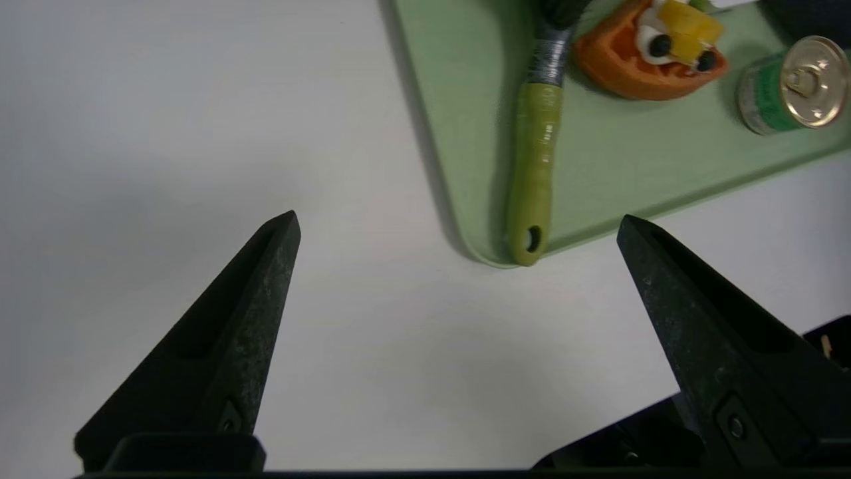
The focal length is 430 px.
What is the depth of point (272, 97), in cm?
25.4
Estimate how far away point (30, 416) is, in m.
0.23
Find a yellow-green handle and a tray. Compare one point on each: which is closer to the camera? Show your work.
Yellow-green handle: pixel (539, 107), depth ≈ 26.6 cm
Tray: pixel (642, 163), depth ≈ 31.6 cm
Comparison: 26.6 < 31.6
Closer to the camera: yellow-green handle
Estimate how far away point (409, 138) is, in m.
0.28
